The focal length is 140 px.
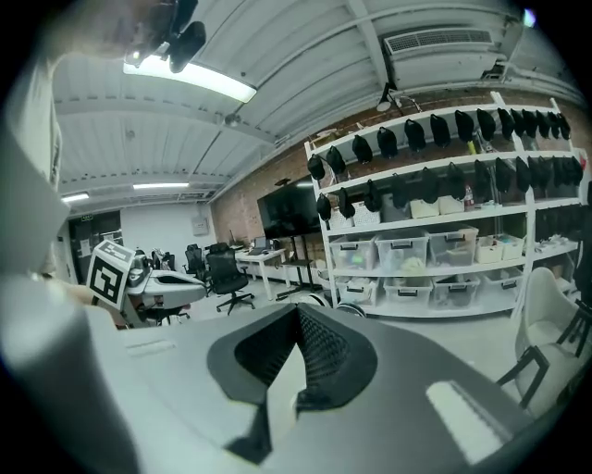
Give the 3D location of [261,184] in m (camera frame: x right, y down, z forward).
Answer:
(-0.761, -1.050, 2.764)

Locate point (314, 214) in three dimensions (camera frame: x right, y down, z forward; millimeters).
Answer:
(193, -251, 1661)

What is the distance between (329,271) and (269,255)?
1136 mm

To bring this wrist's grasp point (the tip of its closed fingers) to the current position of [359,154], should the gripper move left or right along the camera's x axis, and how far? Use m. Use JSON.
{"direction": "right", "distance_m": 0.507}

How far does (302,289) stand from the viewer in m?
2.208

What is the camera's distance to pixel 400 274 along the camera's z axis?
3.307ft

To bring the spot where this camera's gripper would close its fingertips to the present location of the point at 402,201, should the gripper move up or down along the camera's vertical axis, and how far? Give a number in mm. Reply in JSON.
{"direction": "up", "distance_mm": 309}

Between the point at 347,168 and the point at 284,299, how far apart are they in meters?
2.113

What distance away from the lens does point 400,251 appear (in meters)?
0.966

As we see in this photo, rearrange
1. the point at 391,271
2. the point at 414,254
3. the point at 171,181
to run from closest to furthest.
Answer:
the point at 414,254 < the point at 391,271 < the point at 171,181

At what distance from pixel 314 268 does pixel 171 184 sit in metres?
3.440

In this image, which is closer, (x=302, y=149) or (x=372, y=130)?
(x=372, y=130)

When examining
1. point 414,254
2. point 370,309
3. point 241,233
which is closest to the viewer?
point 414,254

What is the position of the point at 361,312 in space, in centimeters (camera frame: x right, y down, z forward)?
(52.0, 63.6, 101.0)

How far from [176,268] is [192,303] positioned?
2.264m

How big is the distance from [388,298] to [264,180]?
2.802 meters

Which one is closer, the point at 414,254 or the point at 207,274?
the point at 414,254

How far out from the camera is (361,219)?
1.166m

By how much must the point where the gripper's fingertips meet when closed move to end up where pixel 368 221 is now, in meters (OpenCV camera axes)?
(0.616, -0.169, 1.024)

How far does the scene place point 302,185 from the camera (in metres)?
1.663

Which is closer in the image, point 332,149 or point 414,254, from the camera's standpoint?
point 414,254

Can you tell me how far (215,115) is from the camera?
1.374m

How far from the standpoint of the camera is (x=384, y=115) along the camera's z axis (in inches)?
48.90

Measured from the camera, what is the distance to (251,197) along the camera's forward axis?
3048 millimetres

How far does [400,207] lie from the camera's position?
94.0 cm

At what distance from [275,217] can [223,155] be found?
194.4cm

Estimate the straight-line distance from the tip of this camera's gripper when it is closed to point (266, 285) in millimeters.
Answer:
2260
